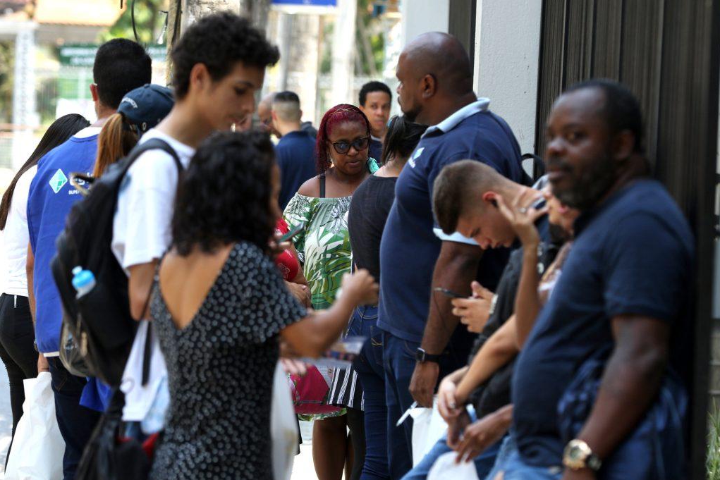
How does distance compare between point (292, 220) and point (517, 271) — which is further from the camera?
point (292, 220)

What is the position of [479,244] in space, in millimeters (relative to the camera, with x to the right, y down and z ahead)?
(439, 18, 7746)

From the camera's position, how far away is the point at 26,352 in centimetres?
1117

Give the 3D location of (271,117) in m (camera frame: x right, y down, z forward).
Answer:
(-0.98, -1.35, 23.28)

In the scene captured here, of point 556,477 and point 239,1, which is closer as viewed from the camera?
point 556,477

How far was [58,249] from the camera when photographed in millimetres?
6414

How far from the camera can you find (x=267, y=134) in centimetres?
613

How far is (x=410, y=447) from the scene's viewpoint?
9320mm

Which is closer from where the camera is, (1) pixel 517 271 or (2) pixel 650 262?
(2) pixel 650 262

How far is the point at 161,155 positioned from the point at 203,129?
362 mm

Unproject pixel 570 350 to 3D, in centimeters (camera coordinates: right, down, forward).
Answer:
(53, 28, 532)

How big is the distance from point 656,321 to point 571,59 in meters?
5.14

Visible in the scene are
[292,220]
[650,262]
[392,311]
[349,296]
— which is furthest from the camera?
[292,220]

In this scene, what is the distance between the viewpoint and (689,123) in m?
6.51

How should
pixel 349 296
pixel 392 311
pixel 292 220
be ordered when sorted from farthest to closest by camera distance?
pixel 292 220, pixel 392 311, pixel 349 296

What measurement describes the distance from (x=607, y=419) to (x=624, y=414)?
4cm

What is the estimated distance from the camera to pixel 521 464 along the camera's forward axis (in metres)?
5.63

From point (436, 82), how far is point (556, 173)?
3567 millimetres

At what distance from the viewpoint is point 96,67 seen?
10.1 metres

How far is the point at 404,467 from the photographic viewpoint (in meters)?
9.37

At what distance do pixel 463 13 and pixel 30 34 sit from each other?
192 feet

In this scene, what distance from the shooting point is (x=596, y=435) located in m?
5.07

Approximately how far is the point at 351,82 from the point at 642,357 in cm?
4833
